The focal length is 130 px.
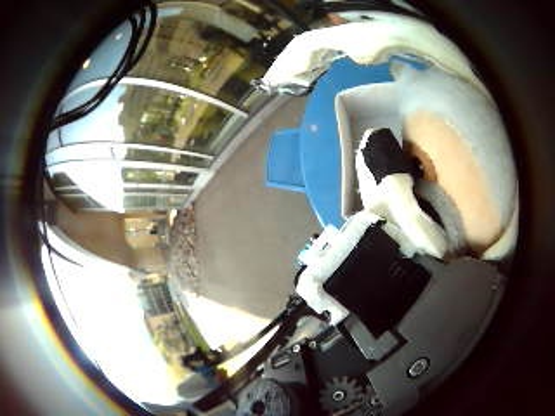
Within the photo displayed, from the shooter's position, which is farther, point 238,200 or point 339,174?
point 238,200

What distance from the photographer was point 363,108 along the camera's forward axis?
289 millimetres

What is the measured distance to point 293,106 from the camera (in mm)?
1368

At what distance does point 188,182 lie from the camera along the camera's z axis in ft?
9.45

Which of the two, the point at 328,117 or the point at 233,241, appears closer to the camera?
the point at 328,117

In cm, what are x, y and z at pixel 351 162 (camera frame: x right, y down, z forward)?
(20.6, -12.0, 33.0)

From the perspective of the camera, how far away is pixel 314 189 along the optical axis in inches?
19.29

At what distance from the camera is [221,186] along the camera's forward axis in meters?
2.49

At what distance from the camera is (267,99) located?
1.33m

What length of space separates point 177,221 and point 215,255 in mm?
3099

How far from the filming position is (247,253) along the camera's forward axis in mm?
2022

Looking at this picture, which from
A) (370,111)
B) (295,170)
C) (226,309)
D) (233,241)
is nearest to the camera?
(370,111)

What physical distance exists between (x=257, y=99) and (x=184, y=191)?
309.7 centimetres

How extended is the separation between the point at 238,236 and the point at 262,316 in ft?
5.00

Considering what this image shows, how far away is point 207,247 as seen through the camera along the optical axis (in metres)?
3.13

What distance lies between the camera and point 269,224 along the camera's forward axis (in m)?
1.69

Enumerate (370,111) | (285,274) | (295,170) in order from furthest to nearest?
1. (285,274)
2. (295,170)
3. (370,111)

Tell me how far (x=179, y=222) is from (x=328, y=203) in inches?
223.37

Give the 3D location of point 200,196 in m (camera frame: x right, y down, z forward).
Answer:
(-2.138, -0.221, 3.307)

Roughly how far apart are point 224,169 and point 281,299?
7.981 ft

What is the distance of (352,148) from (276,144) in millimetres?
752

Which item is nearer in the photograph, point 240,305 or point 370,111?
point 370,111

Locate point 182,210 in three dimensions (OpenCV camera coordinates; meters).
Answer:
(-3.476, 0.216, 4.172)
